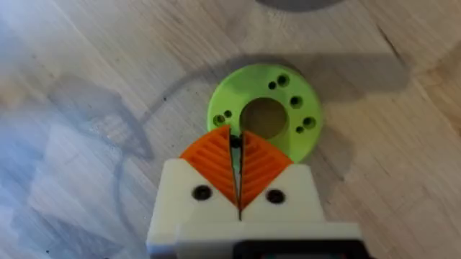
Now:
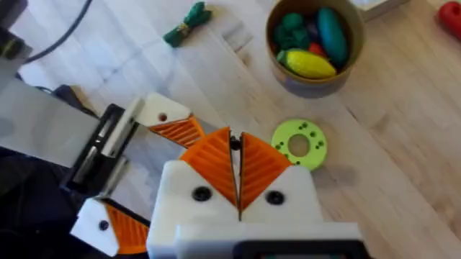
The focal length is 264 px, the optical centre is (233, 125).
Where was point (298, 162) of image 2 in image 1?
hidden
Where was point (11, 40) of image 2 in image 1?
out of view
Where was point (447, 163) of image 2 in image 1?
out of view
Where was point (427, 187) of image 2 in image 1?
out of view
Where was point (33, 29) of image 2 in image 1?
out of view
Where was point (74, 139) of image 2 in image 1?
out of view
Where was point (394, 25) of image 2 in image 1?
out of view
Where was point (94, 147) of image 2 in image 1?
out of view
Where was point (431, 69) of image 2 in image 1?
out of view
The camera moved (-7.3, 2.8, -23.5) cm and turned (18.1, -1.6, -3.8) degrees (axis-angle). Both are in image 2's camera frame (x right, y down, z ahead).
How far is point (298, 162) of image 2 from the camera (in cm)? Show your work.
Same point in image 1: hidden, so can't triangulate
Estimated depth ≈ 43.1 cm
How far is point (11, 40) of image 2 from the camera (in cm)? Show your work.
Same point in image 1: out of view, so can't triangulate
Estimated depth ≈ 20.0 cm
